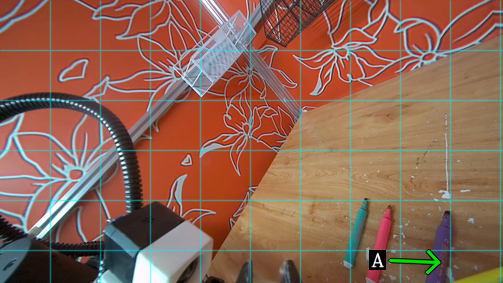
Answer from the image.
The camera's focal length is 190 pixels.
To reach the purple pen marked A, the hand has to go right.
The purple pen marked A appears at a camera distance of 233 mm.
